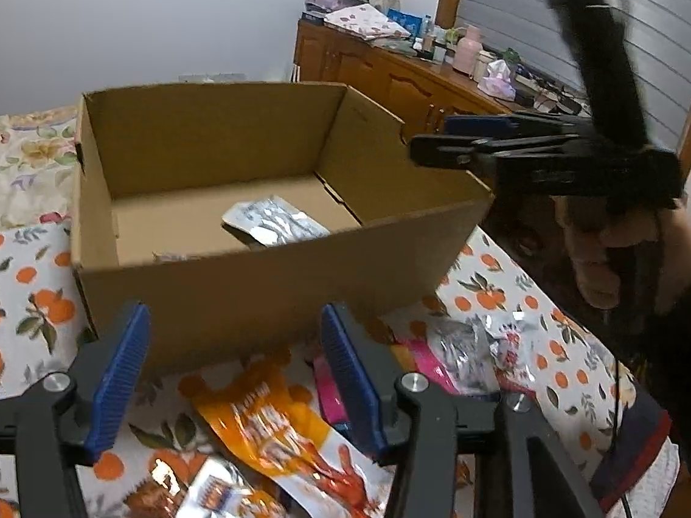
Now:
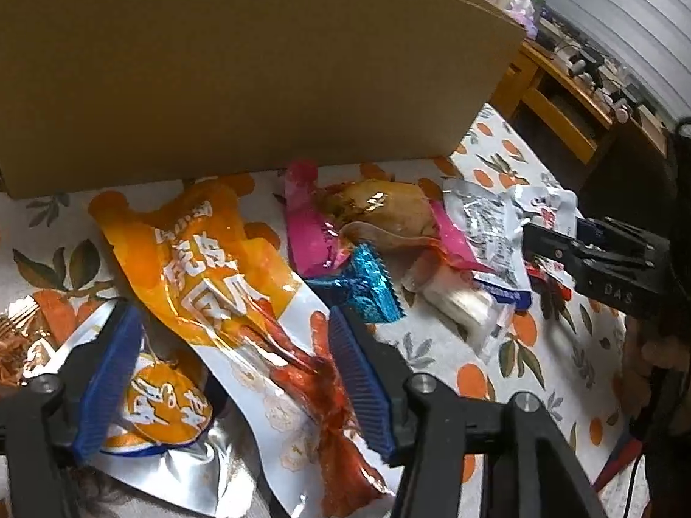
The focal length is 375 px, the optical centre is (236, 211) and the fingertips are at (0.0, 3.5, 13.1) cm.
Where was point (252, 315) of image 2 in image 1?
[304, 454]
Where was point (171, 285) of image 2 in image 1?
[250, 441]
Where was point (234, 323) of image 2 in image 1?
[293, 460]
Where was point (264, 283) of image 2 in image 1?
[308, 432]
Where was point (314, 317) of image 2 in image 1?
[340, 448]
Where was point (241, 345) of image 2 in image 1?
[299, 472]
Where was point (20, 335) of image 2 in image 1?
[164, 488]
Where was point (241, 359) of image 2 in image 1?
[299, 479]
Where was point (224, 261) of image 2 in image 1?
[281, 421]
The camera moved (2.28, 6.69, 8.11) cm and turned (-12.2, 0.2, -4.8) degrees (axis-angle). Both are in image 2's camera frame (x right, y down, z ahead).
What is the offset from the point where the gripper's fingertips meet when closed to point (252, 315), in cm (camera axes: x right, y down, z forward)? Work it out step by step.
Match in image 1: (304, 454)
Lens distortion: too large to triangulate
Depth by eye ≈ 13.2 cm
Right of the camera = (x - centre x) · depth / focal length = (252 - 236) · 13.2 / 375 = 0.6 cm
Down from the camera = (y - centre y) · depth / focal length = (315 - 211) · 13.2 / 375 = 3.7 cm
Offset = (right, down, depth) - fingertips = (0.6, 3.7, 13.2) - (0.0, 3.5, 13.1) = (0.6, 0.2, 0.1) cm
Would closing now pinch that exact spot? yes
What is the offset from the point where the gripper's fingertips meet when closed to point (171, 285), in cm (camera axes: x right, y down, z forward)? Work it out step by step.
Match in image 1: (250, 441)
Lens distortion: large, but it has little effect on this depth
Corrected for the turn = (250, 441) rotated by (12.2, -0.2, 4.8) degrees = (233, 343)
Disparity in x = 233 - 171 = 62 px
Pixels from centre = 233 - 236 = -3 px
Depth = (focal length · move right - pixels from centre · move ahead) / disparity = (375 · 2.28 - (-3) · 8.11) / 62 = (855 - (-24.33)) / 62 = 879.33 / 62 = 14.2 cm
Right of the camera = (x - centre x) · depth / focal length = (171 - 236) · 14.2 / 375 = -2.5 cm
Down from the camera = (y - centre y) · depth / focal length = (285 - 211) · 14.2 / 375 = 2.8 cm
Offset = (right, down, depth) - fingertips = (-2.5, 2.8, 14.2) - (0.0, 3.5, 13.1) = (-2.5, -0.7, 1.1) cm
Would closing now pinch that exact spot? maybe
